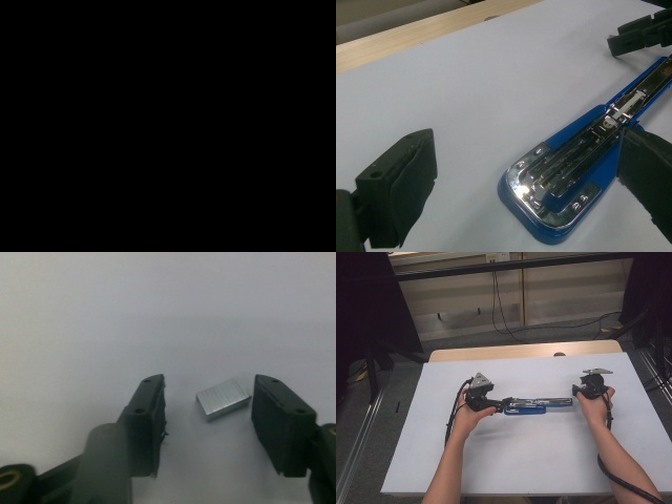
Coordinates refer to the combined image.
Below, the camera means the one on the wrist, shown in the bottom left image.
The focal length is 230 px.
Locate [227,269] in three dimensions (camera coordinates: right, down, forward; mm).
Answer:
(44, -81, 166)

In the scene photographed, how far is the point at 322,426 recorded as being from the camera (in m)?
0.062

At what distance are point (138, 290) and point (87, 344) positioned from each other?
5.4 centimetres

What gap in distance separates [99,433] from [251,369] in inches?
3.34

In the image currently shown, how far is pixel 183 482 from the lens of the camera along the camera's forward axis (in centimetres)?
9.5

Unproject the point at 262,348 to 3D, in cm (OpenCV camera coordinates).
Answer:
(5.4, -1.7, 12.6)

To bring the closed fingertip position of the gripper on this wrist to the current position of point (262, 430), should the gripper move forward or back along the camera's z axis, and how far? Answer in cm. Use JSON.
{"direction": "back", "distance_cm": 2.6}

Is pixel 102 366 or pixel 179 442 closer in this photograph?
pixel 179 442

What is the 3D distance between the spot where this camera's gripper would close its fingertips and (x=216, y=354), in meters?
0.027

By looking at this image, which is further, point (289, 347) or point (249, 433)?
point (289, 347)

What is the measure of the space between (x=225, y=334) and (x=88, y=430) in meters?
0.091

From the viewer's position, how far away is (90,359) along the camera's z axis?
134mm

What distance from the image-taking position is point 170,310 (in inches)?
5.86

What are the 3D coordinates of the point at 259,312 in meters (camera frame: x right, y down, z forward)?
(0.058, -0.042, 0.140)

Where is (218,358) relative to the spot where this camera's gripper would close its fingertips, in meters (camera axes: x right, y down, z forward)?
(0.009, -0.017, 0.014)

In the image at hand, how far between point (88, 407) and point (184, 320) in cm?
7.5

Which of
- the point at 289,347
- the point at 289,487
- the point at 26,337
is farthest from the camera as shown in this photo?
the point at 26,337

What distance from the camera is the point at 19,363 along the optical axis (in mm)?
138

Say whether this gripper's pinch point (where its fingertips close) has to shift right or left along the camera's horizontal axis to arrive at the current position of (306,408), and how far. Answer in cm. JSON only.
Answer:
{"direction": "right", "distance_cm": 2.2}

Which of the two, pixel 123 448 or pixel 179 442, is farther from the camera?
pixel 179 442

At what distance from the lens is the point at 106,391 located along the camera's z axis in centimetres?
12.2

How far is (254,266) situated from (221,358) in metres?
0.090

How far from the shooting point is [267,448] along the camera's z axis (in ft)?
0.256

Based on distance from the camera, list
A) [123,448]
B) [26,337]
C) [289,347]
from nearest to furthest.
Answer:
[123,448], [289,347], [26,337]

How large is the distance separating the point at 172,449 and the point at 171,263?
0.140m

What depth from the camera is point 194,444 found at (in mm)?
102

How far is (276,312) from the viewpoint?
0.455ft
